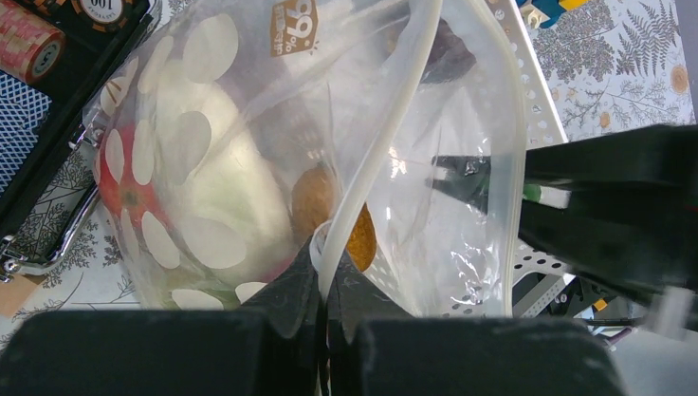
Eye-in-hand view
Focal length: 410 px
[INFO] line length the black case at [22, 186] to the spot at pixel [566, 242]: 296 millimetres.
[INFO] closer to viewer the spot at pixel [566, 242] vs the black case at [22, 186]: The spot at pixel [566, 242].
[INFO] distance camera to the spot at pixel [333, 277]: 102 millimetres.
[INFO] depth to the red tomato at [114, 183]: 198 millimetres.
[INFO] the spot at pixel [247, 146] observed depth: 146 millimetres.
